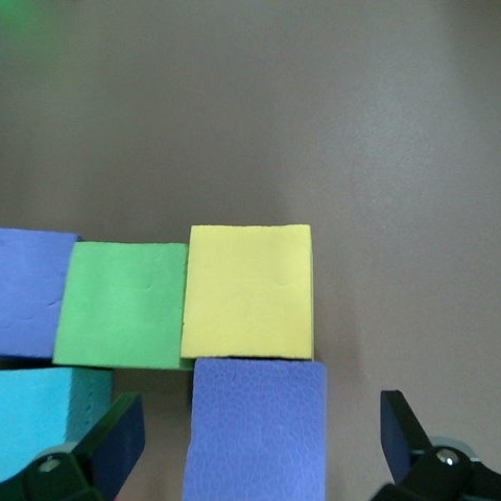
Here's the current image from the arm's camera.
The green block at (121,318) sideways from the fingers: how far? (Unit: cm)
6.5 centimetres to the left
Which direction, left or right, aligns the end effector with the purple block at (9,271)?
left
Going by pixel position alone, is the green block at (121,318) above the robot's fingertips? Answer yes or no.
yes
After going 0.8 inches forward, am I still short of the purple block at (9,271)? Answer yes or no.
yes
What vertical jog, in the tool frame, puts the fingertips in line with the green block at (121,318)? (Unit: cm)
2.7 centimetres up
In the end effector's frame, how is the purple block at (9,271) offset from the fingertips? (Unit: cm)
12.2 centimetres to the left, 4.7 centimetres up, 3.3 centimetres forward
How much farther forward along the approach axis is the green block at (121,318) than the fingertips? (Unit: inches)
0.8 inches
